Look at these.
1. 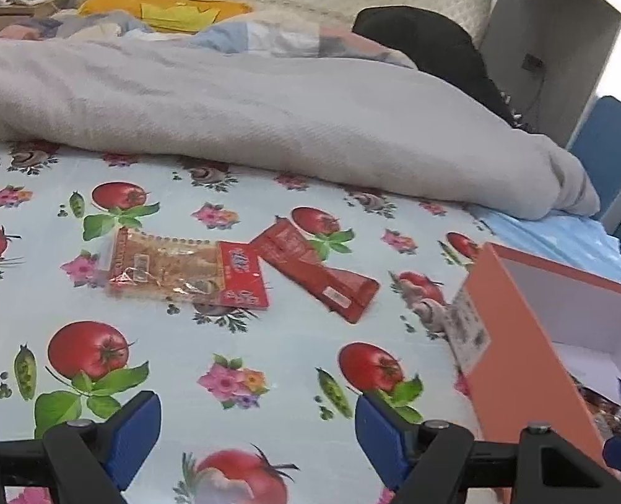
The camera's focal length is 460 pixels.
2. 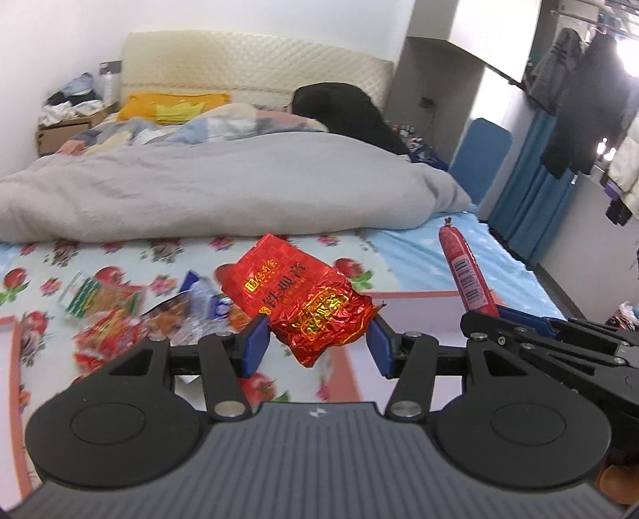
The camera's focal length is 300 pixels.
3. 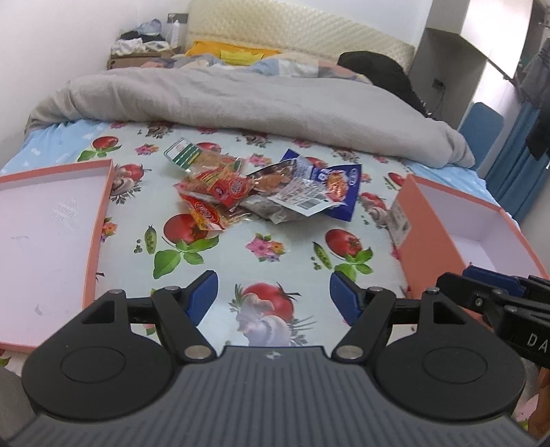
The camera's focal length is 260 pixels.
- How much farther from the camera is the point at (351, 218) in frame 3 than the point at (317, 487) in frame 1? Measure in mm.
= 140
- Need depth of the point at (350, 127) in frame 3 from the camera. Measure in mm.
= 689
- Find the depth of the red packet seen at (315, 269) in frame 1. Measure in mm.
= 505
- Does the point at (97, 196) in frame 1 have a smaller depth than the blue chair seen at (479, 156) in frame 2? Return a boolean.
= true
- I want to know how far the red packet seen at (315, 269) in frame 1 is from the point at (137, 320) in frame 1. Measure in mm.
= 202
